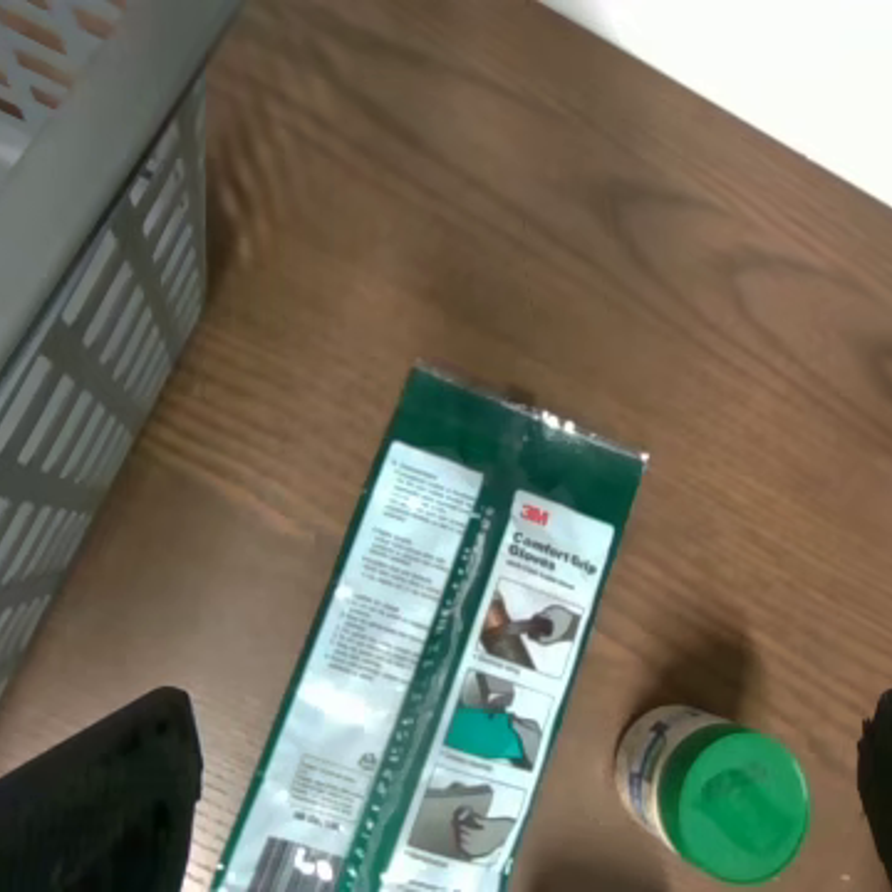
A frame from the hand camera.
In a list sorted by increasing x-coordinate, would an object exactly at the image centre come after or before the grey basket at 3,293?
[A] before
[B] after
Answer: B
To get the grey basket at 3,293 more centred, should the arm rotate the camera a bit left?
[A] no
[B] yes
Answer: B
